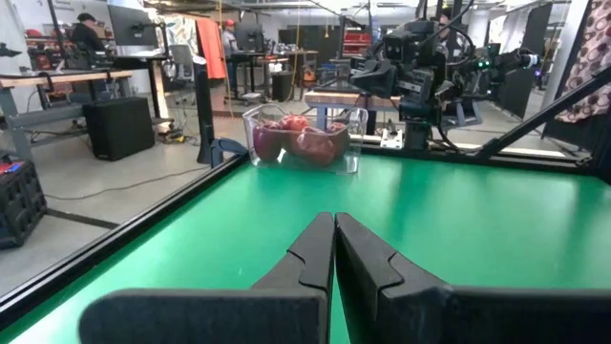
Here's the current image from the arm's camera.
Please report the distance between the lens and the spot at column 168, row 66.
[A] 6.85 m
[B] 4.39 m
[C] 2.81 m
B
how far away is the spot at column 147, row 186 from the camera in this shot
[A] 4.27 m
[B] 6.70 m
[C] 2.72 m
C
does the spot at column 89, row 254 sit closer to the lens than the spot at column 53, row 15 does
[A] No
[B] Yes
B
What's the camera's distance to the spot at column 367, row 218?
[A] 0.46 m
[B] 0.21 m
A
Find the distance between the spot at column 367, row 218 and the spot at column 147, row 186.
[A] 10.65 m
[B] 5.38 m
[C] 2.71 m
C
Estimate how far from the lens the spot at column 269, row 66 is.
[A] 3.37 m
[B] 5.10 m
B
